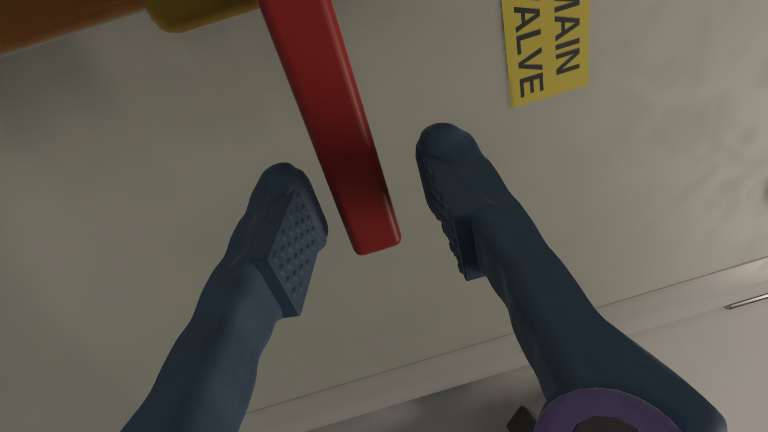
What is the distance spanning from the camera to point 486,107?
0.218 metres

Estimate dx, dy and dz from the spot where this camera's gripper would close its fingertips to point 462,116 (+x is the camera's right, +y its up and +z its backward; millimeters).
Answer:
(44, 41, -83)

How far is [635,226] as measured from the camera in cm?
27.7

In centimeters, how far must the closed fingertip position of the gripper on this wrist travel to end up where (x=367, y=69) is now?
8.5

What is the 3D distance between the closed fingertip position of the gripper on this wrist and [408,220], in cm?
11.4

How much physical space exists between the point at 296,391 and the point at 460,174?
26.0 centimetres

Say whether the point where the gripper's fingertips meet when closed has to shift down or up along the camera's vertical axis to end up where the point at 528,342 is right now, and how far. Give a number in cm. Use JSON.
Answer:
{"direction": "down", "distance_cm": 3.1}

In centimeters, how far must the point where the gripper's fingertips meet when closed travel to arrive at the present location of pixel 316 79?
4.0

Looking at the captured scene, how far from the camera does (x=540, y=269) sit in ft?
0.260

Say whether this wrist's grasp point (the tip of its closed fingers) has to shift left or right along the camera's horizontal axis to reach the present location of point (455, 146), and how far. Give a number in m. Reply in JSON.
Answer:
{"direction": "right", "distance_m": 0.024}

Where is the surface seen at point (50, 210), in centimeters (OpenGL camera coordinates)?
(-16.1, 0.3, -21.2)

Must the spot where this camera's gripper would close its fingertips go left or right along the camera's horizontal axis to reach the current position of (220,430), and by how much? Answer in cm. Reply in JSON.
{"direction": "left", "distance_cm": 2.6}

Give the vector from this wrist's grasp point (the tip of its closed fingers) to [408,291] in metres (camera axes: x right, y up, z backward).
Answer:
(0.020, -0.057, -0.142)

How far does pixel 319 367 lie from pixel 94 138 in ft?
0.642

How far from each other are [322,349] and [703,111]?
0.874 ft

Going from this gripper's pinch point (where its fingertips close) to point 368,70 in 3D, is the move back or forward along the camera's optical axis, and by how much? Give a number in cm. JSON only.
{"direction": "forward", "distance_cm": 6.4}

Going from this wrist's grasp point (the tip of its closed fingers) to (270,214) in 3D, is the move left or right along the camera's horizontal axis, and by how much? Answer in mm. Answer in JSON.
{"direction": "left", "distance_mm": 26}

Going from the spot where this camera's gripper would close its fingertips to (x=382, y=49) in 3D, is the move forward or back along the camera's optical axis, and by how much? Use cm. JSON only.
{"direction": "forward", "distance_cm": 5.9}

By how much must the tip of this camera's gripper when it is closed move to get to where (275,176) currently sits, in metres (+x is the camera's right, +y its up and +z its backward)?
(-0.026, 0.002, 0.012)

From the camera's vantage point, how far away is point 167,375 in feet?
0.269
